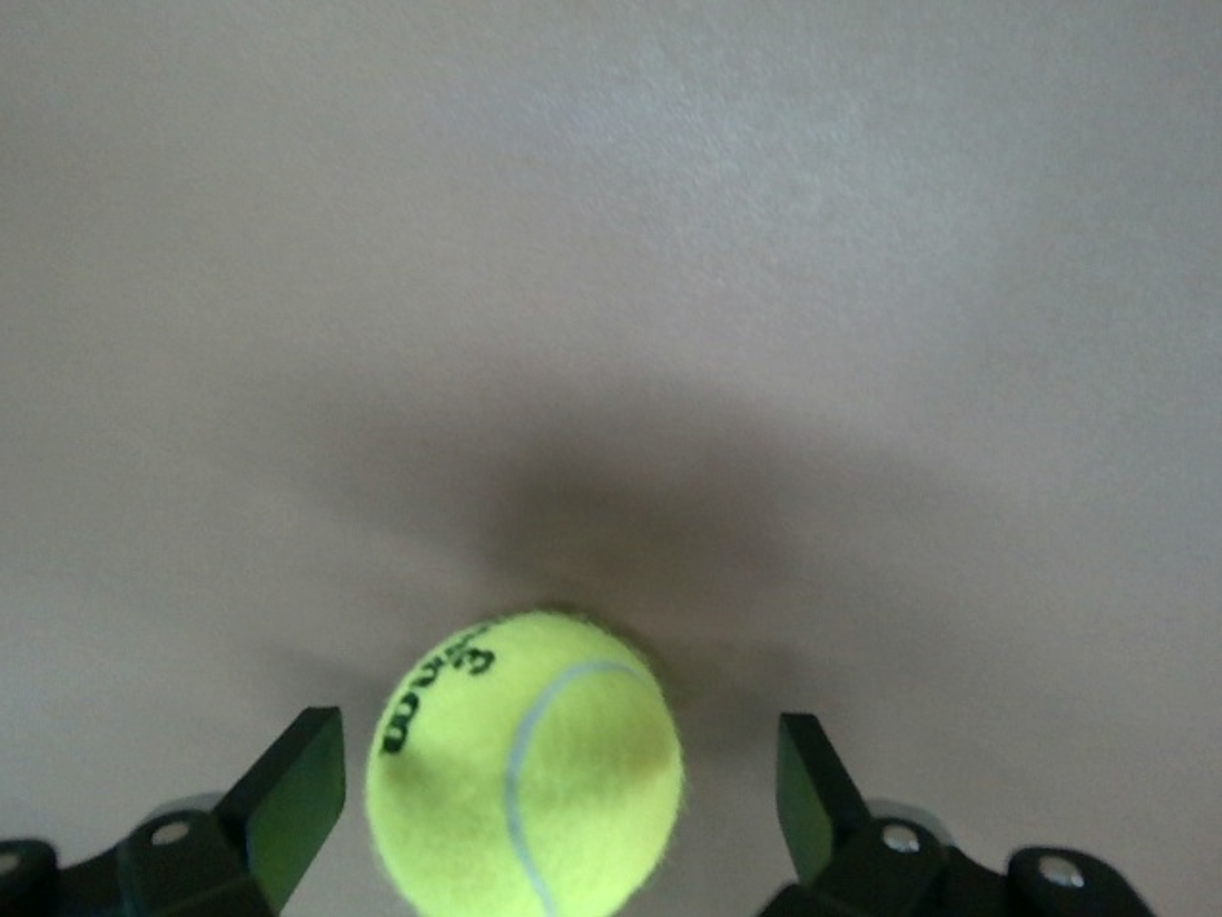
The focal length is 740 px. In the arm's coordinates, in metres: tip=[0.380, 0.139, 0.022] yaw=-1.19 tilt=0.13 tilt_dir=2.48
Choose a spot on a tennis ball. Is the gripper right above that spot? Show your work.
Tennis ball: at (526, 765)
Going straight down, the gripper lands at: (567, 730)
Offset right in the image: about -0.002 m
Offset up in the image: about 0.012 m (measured parallel to the ground, though from here the point appears below the landing spot)
Image right, in the arm's axes = (cos(yaw), sin(yaw)) = (cos(-1.19), sin(-1.19)) = (0.372, -0.928)
Image up, in the arm's axes = (-sin(yaw), cos(yaw)) = (0.928, 0.372)
Move = offset right * image right + offset up * image up = -0.002 * (0.372, -0.928) + 0.012 * (0.928, 0.372) = (0.010, 0.006) m
Target = tip + move = (0.380, 0.139) + (0.010, 0.006) = (0.390, 0.145) m
Length of the move = sqrt(0.010^2 + 0.006^2) = 0.012 m
Lined up (within 0.02 m)? 0.012 < 0.02, so yes
